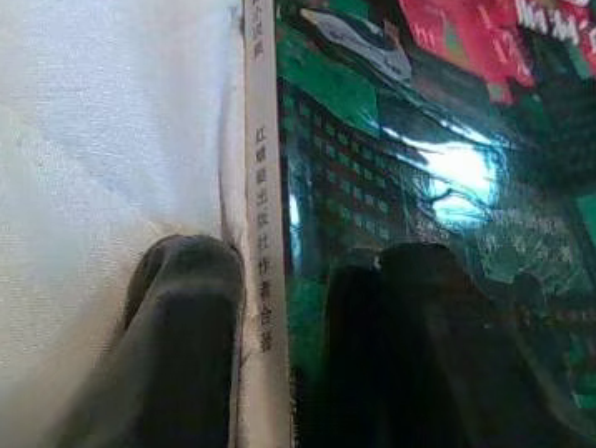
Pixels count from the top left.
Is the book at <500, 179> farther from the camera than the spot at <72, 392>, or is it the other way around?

The book at <500, 179>, by depth.

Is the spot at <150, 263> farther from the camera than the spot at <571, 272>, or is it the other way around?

The spot at <571, 272>, by depth.

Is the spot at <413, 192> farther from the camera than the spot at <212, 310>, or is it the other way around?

The spot at <413, 192>, by depth.

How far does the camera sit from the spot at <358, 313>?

The spot at <358, 313> sits about 10.2 centimetres away.

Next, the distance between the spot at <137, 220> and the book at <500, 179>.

That's roughly 7.1 centimetres.

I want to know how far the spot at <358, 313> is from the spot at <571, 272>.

~5.5 centimetres

